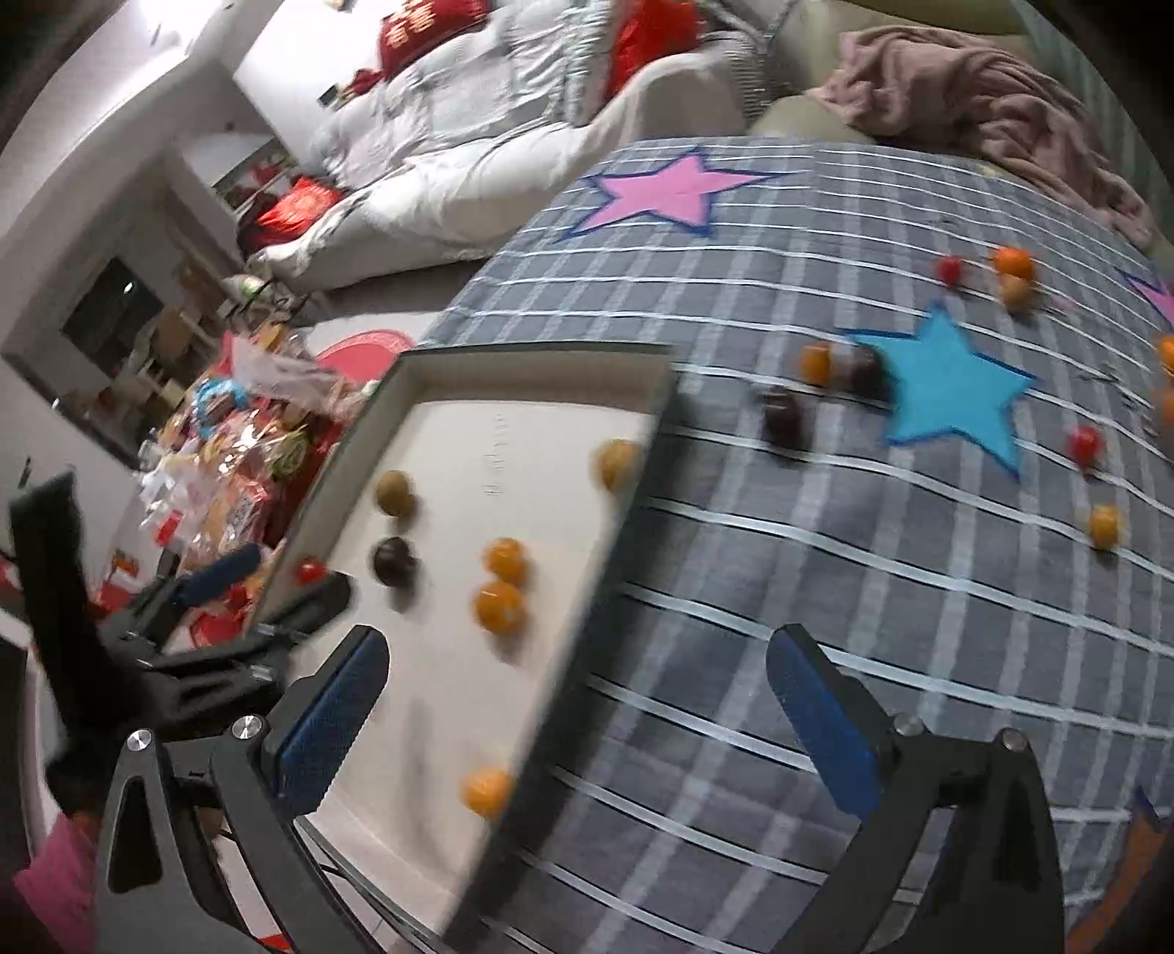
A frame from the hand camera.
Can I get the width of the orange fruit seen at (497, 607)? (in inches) 1.0 in.
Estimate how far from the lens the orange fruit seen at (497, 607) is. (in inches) 7.5 in.
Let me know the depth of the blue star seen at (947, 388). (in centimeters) 17.6 cm.
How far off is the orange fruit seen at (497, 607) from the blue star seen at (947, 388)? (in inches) 10.1 in.
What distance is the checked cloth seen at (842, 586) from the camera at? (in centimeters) 16.0 cm.
